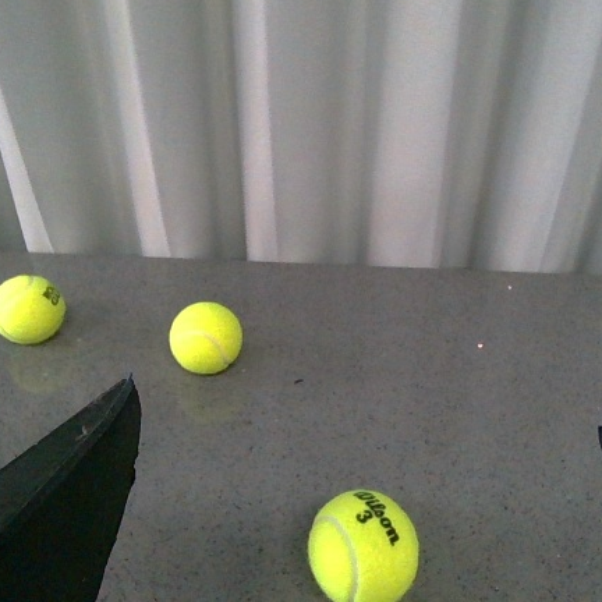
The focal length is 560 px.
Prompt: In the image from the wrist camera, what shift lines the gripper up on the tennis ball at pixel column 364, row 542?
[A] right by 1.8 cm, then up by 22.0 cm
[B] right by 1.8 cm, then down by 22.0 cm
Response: [B] right by 1.8 cm, then down by 22.0 cm

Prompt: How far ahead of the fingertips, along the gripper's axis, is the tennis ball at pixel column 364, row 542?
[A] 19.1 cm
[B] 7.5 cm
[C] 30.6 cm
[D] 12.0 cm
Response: [D] 12.0 cm

